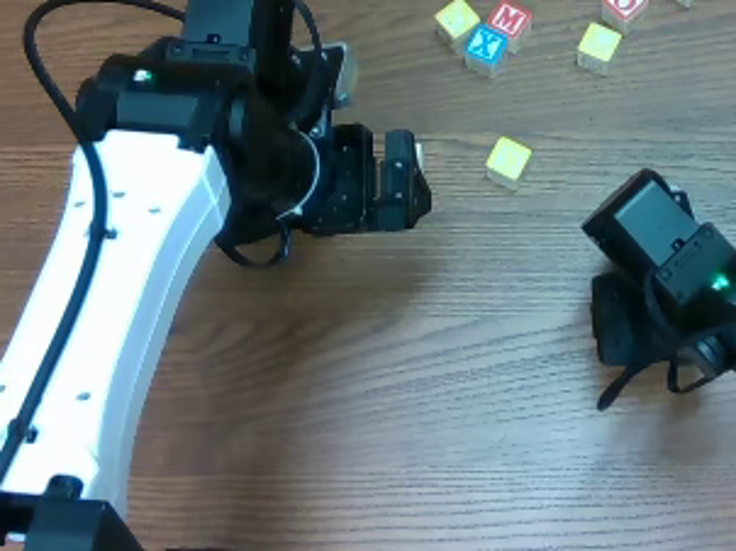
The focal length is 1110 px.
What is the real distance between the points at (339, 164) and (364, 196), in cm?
2.8
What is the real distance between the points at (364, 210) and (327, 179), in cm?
3.1
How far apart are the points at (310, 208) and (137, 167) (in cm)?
19.2
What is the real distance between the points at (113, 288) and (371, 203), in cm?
24.5
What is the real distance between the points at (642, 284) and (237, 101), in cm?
28.9
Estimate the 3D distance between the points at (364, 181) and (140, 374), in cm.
24.2
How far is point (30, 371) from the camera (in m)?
0.445
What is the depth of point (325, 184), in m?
0.697
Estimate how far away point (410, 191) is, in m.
0.713
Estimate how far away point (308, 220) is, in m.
0.705
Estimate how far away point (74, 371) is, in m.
0.446
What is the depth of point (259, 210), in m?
0.671
